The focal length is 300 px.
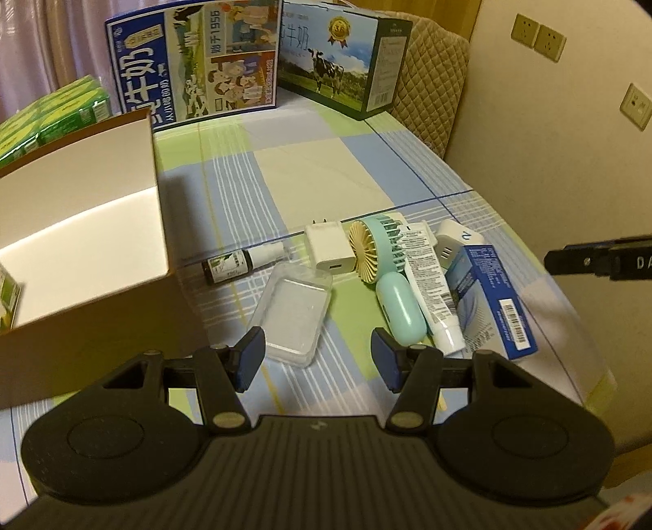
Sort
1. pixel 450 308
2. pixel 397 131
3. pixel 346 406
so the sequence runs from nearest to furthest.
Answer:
pixel 346 406
pixel 450 308
pixel 397 131

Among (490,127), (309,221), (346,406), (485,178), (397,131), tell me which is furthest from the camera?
(485,178)

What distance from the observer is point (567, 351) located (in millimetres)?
269

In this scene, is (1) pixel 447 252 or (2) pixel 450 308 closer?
(2) pixel 450 308

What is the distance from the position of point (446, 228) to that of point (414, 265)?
0.06m

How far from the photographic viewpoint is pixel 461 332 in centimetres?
25.3

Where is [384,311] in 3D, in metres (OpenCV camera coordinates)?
(0.060, 0.048, 0.272)

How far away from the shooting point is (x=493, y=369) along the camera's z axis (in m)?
0.08

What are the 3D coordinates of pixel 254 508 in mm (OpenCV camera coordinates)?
(-10, 41, 36)

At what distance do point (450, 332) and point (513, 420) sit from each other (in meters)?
0.22

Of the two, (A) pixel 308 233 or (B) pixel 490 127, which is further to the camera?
(B) pixel 490 127

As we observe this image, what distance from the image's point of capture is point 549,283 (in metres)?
0.34

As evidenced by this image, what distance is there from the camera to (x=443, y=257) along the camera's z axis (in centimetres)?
31.9

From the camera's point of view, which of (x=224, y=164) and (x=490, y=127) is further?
(x=490, y=127)

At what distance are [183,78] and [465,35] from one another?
2.801 ft

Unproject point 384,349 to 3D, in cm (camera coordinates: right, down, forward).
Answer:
(2.8, 3.8, 12.1)

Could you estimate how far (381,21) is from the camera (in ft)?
1.21

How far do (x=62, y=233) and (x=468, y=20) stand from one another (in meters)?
1.12

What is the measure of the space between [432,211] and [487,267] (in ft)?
0.52

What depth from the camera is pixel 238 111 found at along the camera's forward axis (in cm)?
49.7

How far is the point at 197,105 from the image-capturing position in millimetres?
451

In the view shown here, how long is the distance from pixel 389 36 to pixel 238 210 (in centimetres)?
39.3

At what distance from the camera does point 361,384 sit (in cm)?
24.5
